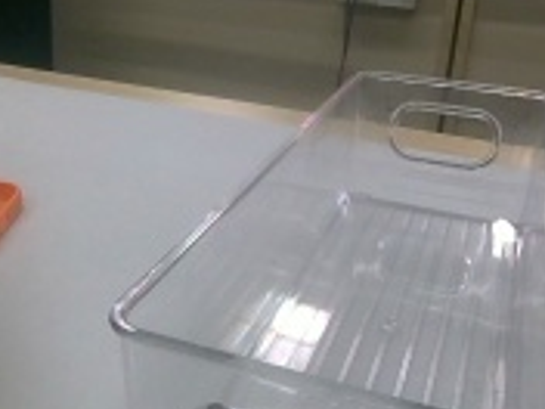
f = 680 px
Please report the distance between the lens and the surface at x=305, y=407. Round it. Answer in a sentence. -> The z-distance from the camera to the surface at x=305, y=407 is 6 inches.
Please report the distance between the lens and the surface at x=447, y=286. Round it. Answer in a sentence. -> The z-distance from the camera to the surface at x=447, y=286 is 12 inches.
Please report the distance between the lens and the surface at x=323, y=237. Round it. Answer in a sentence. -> The z-distance from the camera to the surface at x=323, y=237 is 13 inches.
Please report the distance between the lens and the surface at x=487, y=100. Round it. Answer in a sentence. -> The z-distance from the camera to the surface at x=487, y=100 is 14 inches.
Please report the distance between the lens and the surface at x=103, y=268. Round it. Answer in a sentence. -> The z-distance from the camera to the surface at x=103, y=268 is 12 inches.
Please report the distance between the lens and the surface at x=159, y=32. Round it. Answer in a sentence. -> The z-distance from the camera to the surface at x=159, y=32 is 67 inches.
